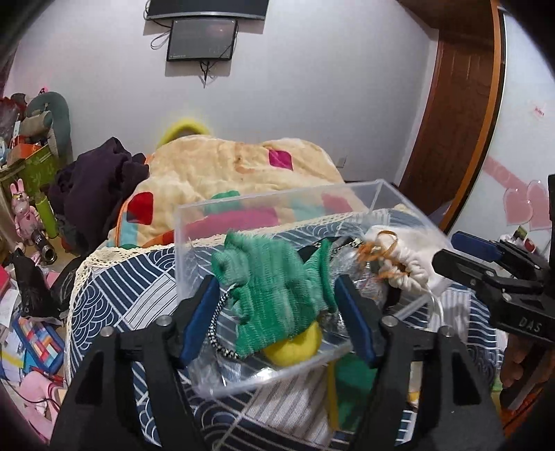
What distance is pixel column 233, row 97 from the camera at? 1206 millimeters
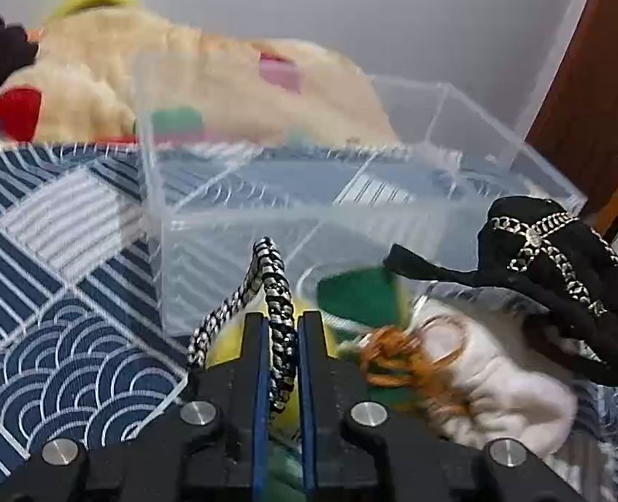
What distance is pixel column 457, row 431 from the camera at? 151 millimeters
